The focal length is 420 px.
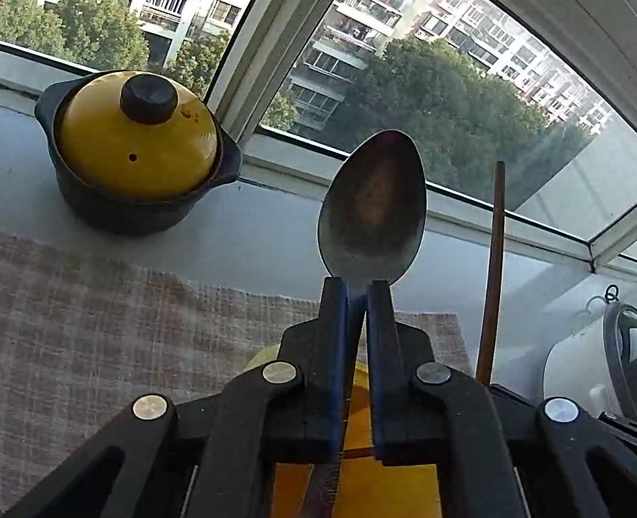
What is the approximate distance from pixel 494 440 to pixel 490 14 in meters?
0.461

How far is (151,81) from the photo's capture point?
0.304m

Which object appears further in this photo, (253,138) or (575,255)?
(575,255)

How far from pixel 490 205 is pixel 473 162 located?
132 mm

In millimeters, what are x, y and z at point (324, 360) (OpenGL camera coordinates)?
(1, -22, -90)

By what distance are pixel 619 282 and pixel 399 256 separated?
3.766 feet

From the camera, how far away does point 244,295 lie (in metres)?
0.394

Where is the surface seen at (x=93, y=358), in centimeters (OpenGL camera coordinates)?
(-17.9, -8.6, -29.1)

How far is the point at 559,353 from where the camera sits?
50.6cm

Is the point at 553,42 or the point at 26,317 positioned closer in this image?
the point at 26,317

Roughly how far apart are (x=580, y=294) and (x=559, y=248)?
0.373 ft

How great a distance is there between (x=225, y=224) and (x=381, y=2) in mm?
285

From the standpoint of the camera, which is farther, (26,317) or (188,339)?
(188,339)

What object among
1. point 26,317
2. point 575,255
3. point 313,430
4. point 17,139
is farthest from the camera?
point 575,255

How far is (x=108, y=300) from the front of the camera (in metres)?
0.321

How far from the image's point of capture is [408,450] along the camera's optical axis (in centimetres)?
7.1

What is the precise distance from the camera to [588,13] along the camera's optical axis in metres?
0.302

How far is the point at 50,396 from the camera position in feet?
0.841

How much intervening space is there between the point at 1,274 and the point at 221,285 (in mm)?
209

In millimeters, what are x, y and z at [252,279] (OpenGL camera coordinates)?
(-66, -22, -414)

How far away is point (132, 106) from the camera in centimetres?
29.3

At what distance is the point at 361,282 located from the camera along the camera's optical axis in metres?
0.130

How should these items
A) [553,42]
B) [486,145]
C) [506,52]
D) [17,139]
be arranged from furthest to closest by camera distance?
1. [486,145]
2. [506,52]
3. [553,42]
4. [17,139]
